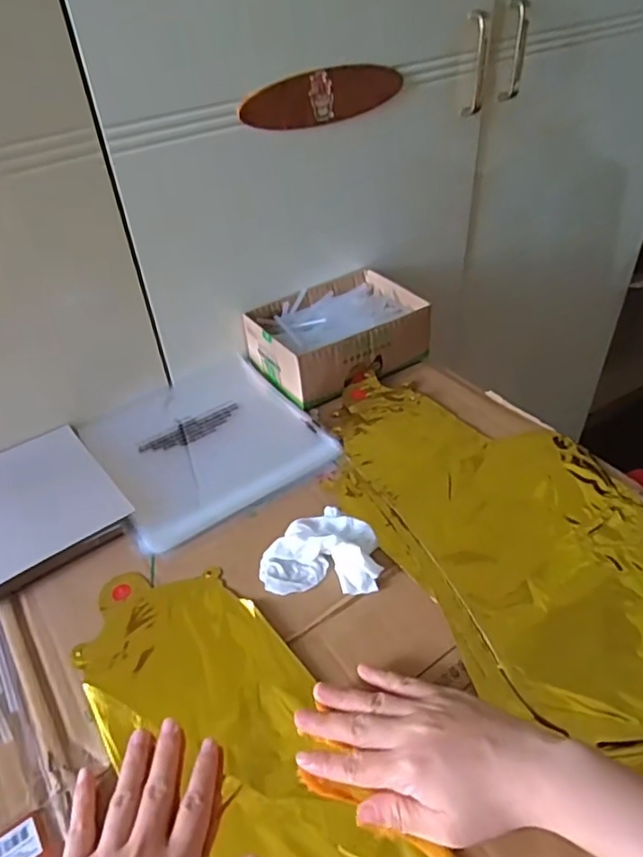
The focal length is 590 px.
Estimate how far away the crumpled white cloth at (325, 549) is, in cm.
48.4
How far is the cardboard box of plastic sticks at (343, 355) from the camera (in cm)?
68.7
